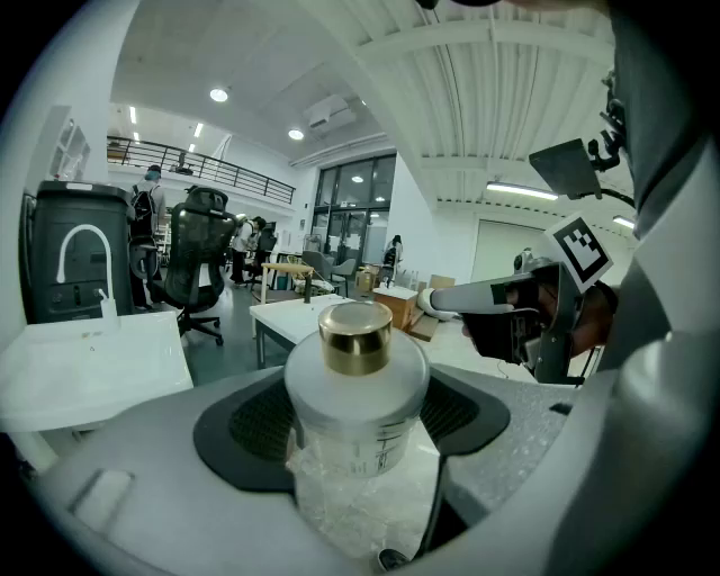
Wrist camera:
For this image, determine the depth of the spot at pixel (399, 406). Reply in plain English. The camera is separated from the spot at pixel (399, 406) by 0.07 m.
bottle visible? Yes.
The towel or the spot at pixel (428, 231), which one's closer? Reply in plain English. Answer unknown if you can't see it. unknown
